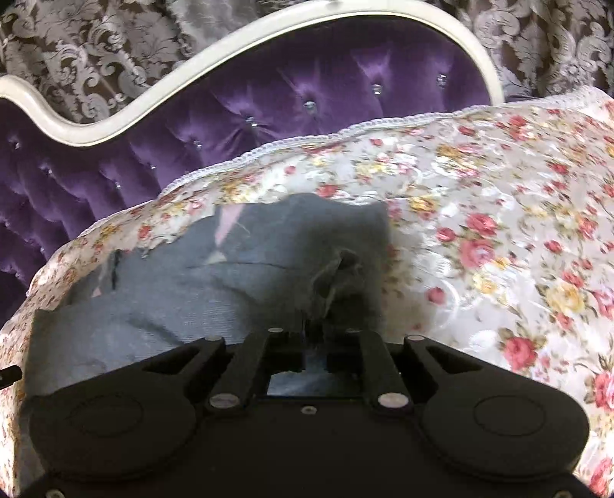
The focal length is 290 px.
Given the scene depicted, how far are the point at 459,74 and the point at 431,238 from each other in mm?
304

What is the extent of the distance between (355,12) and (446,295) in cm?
37.3

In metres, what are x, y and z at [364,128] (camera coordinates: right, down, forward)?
(0.069, -0.165, 0.348)

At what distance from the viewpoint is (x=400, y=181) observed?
0.250m

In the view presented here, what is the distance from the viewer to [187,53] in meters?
0.330

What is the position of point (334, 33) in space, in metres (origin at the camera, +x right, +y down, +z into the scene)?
(0.030, -0.289, 0.294)

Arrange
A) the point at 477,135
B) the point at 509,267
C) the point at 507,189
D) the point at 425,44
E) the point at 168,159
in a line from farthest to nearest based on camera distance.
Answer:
the point at 168,159 > the point at 425,44 > the point at 477,135 > the point at 507,189 > the point at 509,267

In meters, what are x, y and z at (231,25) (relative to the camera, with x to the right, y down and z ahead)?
(-0.117, -0.332, 0.306)

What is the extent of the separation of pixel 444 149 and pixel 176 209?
0.318 m

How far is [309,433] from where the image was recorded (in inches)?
1.89

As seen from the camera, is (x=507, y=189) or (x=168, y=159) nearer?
(x=507, y=189)

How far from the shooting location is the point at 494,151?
237 mm

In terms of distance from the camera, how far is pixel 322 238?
20.9 cm

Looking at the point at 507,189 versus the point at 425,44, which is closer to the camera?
the point at 507,189

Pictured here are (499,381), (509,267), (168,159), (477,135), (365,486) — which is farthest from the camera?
(168,159)

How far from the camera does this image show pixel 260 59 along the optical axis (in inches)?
12.48

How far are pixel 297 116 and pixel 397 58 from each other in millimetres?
162

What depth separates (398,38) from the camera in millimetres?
291

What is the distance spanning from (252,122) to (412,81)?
0.228m

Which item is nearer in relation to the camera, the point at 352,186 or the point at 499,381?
the point at 499,381

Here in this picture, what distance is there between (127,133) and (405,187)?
1.466ft

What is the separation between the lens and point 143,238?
314 mm

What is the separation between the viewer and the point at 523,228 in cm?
16.6
